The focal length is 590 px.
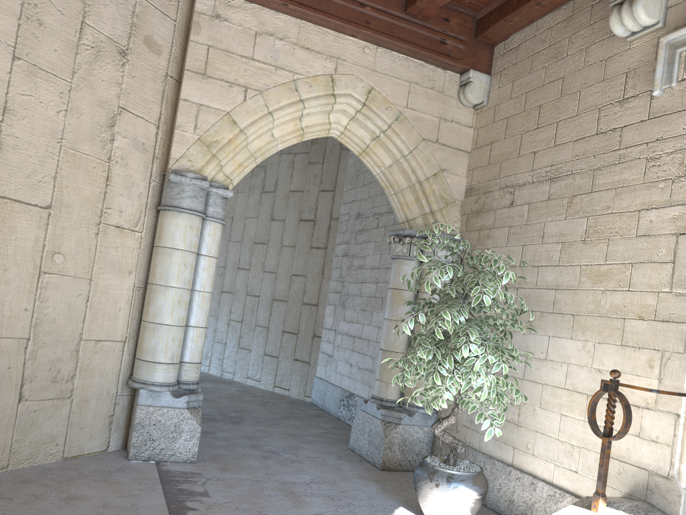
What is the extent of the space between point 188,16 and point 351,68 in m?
1.11

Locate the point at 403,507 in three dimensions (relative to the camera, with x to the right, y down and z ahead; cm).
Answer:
(35, 127, 341)

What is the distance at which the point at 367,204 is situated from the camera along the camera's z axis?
6.11 meters

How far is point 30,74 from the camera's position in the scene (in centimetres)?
292

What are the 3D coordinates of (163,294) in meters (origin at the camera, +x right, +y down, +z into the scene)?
(-1.08, 0.05, 3.59)

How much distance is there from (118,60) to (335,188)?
12.2 ft

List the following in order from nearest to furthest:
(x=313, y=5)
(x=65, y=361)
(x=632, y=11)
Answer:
(x=632, y=11) → (x=65, y=361) → (x=313, y=5)

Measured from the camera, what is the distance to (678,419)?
2.60 m

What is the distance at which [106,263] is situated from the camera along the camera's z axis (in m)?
3.46

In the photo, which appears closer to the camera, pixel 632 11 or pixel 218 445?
pixel 632 11

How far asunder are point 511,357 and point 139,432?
220cm

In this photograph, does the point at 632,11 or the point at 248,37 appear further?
the point at 248,37

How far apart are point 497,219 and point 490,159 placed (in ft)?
1.57

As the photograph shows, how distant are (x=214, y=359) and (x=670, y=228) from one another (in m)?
6.12

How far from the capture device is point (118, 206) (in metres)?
3.50

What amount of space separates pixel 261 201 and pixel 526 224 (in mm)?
4548

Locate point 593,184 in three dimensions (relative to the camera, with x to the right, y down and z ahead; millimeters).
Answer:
(1380, -554, 3274)

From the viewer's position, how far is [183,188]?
11.9 ft

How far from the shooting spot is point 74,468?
324cm

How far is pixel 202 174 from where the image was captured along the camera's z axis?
371 cm

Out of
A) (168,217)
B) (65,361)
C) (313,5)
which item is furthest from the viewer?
(313,5)

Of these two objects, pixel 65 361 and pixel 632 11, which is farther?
pixel 65 361

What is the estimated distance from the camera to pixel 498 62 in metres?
4.32
